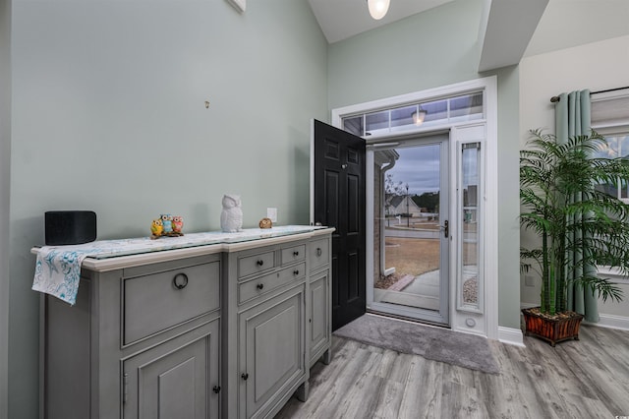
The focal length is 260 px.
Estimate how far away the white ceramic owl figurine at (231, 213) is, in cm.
154.0
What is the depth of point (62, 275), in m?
0.833
